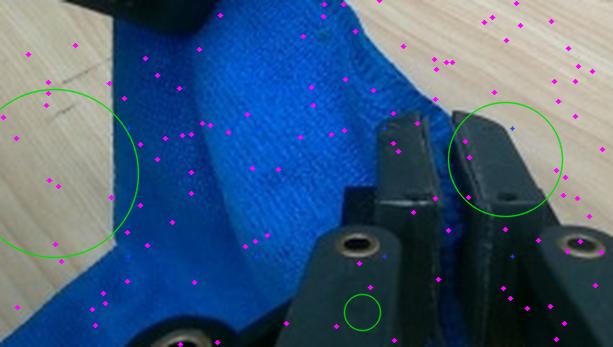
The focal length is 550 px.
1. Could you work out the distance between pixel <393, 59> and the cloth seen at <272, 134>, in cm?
20.2 cm
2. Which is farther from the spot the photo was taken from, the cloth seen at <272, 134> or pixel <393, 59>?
pixel <393, 59>
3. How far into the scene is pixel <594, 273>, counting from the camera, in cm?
6.0 cm
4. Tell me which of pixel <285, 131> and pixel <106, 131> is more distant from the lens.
pixel <106, 131>
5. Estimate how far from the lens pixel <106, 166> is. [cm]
28.7 cm
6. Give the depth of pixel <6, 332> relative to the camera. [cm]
24.5 cm
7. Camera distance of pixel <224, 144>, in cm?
12.8 cm
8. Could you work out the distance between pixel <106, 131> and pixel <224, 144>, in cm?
19.3 cm
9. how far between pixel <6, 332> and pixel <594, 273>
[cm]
24.5 cm
